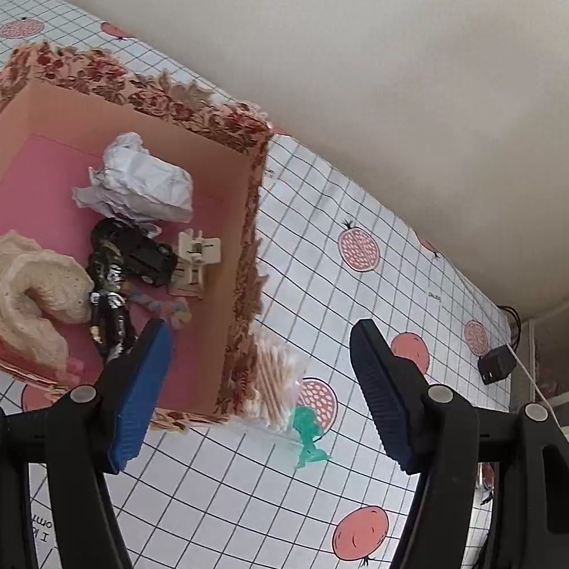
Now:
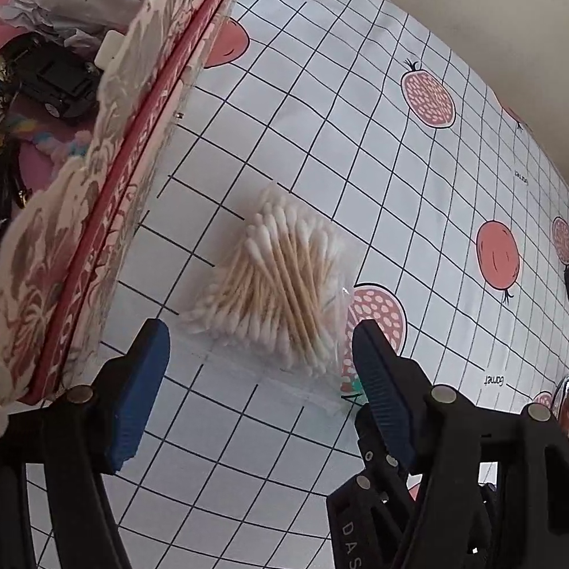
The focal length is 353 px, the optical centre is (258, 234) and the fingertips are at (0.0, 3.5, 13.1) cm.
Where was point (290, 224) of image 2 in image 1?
[266, 346]
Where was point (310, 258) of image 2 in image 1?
[277, 365]
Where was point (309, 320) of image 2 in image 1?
[277, 398]
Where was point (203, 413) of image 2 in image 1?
[213, 451]
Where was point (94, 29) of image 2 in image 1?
[156, 223]
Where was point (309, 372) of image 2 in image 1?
[277, 428]
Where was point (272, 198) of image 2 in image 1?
[256, 330]
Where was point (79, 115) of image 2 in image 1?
[163, 283]
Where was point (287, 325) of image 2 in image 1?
[265, 400]
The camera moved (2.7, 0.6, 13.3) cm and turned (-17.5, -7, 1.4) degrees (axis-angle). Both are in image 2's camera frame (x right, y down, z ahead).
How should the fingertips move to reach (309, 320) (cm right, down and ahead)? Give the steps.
Same point in image 1: (277, 398)
Lens distortion: too large to triangulate
Depth by eye ~ 15.3 cm
Right of the camera = (x - centre x) * depth / focal length = (309 - 258) * 15.3 / 353 = 2.2 cm
Down from the camera = (y - centre y) * depth / focal length = (320 - 234) * 15.3 / 353 = 3.7 cm
From the fingertips = (right, down, depth) - fingertips = (2.2, 3.7, 15.3) - (0.0, 3.5, 13.1) = (2.2, 0.2, 2.2) cm
Would the fingertips close on that exact spot? no
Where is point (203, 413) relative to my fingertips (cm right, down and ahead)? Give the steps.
Same point in image 1: (213, 451)
Lens distortion: too large to triangulate
Depth by eye ~ 15.5 cm
Right of the camera ~ -2.7 cm
Down from the camera ~ 8.7 cm
From the fingertips = (right, down, depth) - fingertips = (-2.7, 8.7, 15.5) - (0.0, 3.5, 13.1) = (-2.7, 5.2, 2.4) cm
Would the fingertips close on that exact spot? no
